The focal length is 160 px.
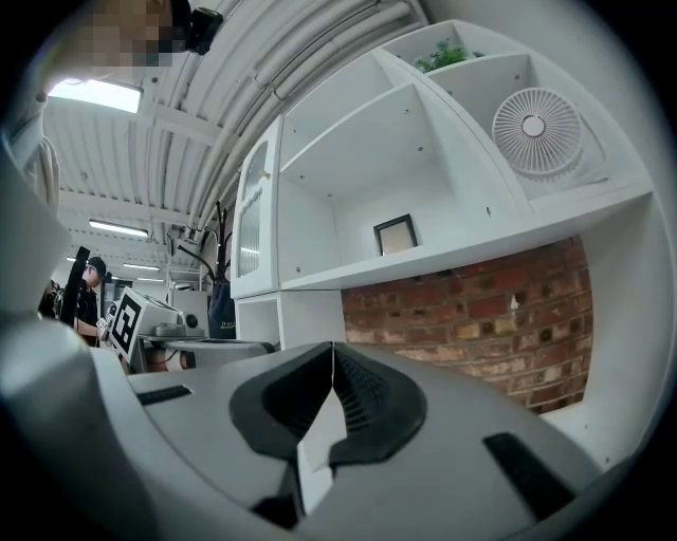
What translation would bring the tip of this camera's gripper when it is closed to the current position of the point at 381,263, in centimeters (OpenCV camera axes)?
(6.3, -5.8, 9.5)

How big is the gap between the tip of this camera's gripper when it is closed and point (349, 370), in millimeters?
25

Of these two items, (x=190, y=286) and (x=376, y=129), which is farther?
(x=190, y=286)

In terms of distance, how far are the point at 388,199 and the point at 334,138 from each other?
0.234m

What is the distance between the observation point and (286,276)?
1.166ft

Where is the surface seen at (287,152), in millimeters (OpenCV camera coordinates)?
(-163, -371, 439)

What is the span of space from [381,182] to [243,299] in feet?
1.880

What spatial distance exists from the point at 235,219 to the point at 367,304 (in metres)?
0.582

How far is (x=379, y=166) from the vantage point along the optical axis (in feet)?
1.337

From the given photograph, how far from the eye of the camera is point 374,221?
1.573ft

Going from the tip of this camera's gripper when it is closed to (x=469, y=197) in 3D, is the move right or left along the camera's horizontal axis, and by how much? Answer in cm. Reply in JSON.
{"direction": "right", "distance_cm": 25.0}

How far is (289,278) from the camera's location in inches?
14.22

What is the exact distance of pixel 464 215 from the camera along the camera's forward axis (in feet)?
0.994

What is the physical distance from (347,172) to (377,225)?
179 millimetres

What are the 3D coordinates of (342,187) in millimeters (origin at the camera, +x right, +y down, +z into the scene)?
(15, -260, 488)

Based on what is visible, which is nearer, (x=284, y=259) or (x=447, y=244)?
(x=447, y=244)

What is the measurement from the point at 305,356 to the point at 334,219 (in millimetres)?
541

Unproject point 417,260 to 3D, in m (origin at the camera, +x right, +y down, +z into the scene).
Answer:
(0.096, -0.008, 0.182)

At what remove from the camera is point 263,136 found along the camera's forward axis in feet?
1.656

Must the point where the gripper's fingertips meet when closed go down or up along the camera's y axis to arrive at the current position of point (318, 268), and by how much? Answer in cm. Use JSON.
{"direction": "up", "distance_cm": 4.9}

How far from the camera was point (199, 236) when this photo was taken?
229.5 centimetres

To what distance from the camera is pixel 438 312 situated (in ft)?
1.302

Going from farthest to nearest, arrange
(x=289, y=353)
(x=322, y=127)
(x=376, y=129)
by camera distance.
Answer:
(x=322, y=127) → (x=376, y=129) → (x=289, y=353)

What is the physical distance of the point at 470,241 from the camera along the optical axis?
139 mm

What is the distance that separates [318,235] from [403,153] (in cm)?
33.7

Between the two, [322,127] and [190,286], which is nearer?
[322,127]

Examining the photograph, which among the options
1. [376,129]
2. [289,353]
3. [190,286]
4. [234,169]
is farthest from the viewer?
[190,286]
